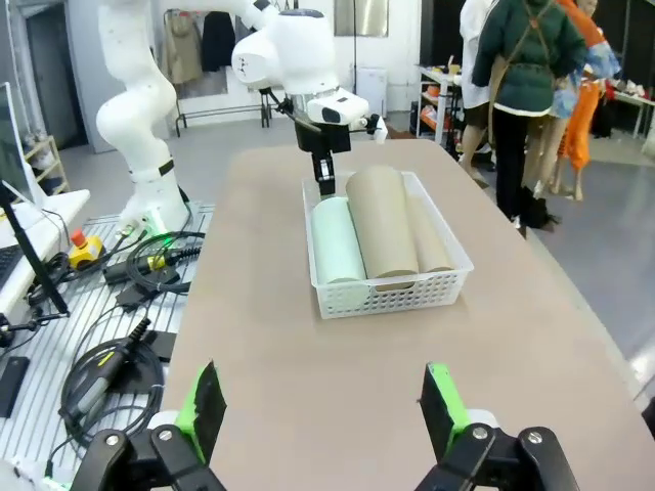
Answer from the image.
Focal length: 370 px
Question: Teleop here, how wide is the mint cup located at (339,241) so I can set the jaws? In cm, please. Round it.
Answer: 6 centimetres

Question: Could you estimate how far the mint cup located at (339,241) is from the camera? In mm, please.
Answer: 496 millimetres

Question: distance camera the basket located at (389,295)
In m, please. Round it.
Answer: 0.47 metres

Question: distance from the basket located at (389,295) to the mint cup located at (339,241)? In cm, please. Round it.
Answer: 10 centimetres

